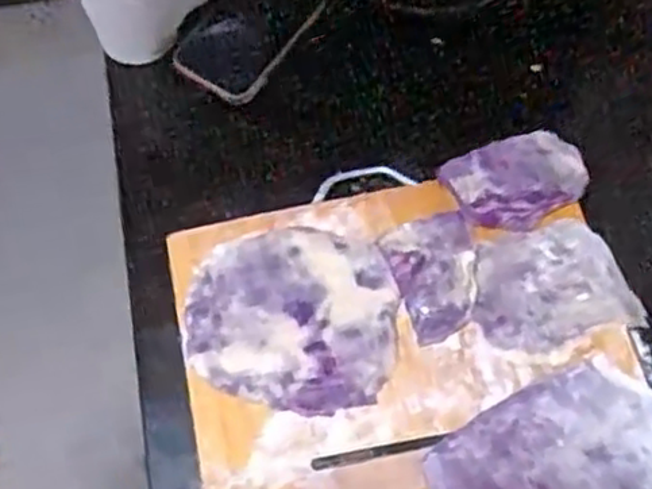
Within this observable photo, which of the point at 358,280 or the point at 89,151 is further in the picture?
the point at 89,151

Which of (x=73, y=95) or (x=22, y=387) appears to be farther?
(x=22, y=387)

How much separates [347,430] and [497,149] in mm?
234

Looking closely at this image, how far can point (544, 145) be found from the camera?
62.9cm

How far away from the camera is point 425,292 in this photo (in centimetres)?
56.7

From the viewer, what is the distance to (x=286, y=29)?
2.217 ft

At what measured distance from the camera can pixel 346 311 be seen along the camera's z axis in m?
0.570

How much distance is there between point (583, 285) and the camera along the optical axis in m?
0.581

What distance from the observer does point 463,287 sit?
0.566 meters

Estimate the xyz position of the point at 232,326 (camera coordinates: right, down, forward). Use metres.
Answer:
(-0.063, 0.055, 0.570)

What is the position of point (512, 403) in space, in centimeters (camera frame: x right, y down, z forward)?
(11.9, 10.1, 53.7)

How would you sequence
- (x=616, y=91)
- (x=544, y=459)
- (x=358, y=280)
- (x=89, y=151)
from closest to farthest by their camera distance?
(x=544, y=459) → (x=358, y=280) → (x=616, y=91) → (x=89, y=151)

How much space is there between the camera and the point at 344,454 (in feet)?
1.765

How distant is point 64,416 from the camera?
3.029ft

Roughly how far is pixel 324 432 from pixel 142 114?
12.15 inches

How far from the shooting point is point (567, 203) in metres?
0.609

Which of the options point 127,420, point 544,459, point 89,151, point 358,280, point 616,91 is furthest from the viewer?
point 127,420

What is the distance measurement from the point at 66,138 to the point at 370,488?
0.481 m

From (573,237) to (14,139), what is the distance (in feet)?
1.763

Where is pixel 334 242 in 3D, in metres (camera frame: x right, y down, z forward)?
(0.006, -0.001, 0.595)

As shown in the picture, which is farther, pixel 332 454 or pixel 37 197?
pixel 37 197

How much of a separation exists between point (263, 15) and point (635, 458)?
16.81 inches

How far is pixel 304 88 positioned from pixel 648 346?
33.2 centimetres
